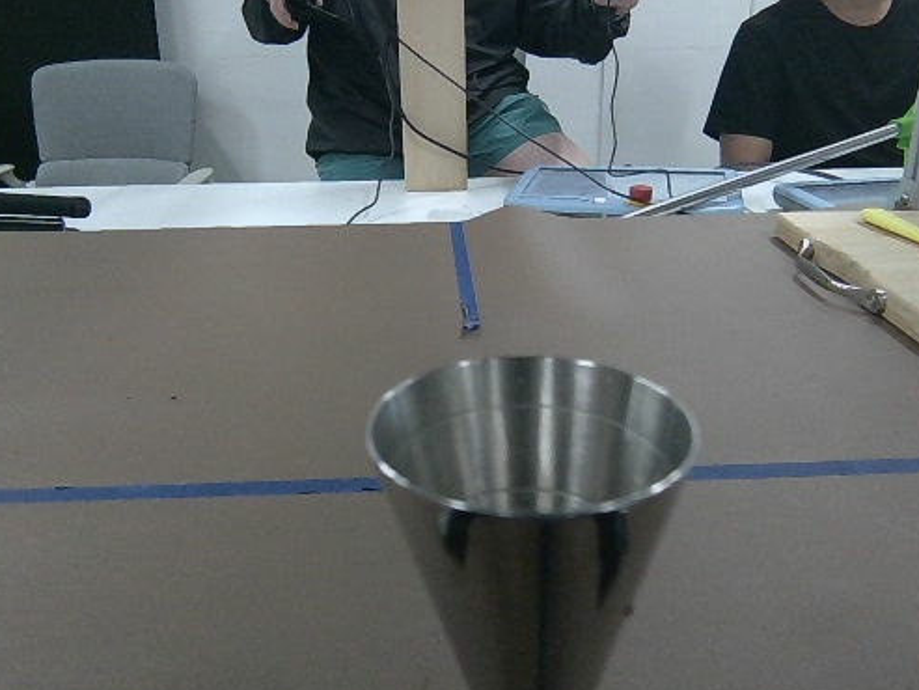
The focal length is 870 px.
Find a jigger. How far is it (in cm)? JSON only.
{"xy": [532, 470], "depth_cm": 14.7}
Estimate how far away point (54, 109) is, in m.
2.228
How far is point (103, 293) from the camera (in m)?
0.555
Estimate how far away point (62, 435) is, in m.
0.378
